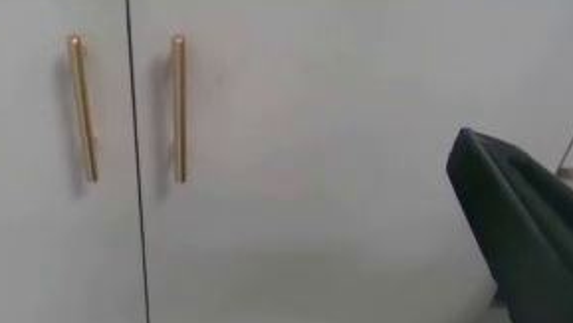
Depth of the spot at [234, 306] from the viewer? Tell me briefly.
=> The scene depth at the spot at [234, 306] is 786 millimetres.
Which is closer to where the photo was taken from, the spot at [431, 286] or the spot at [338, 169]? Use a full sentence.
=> Between the spot at [338, 169] and the spot at [431, 286], the nearer to the camera turns out to be the spot at [338, 169].
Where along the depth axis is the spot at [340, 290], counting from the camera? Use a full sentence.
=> The spot at [340, 290] lies at roughly 790 millimetres from the camera.
